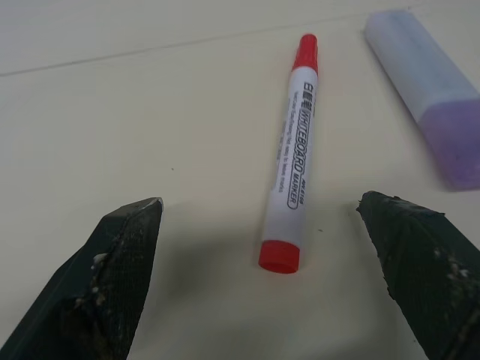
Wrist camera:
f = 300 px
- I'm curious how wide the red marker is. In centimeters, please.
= 1.4
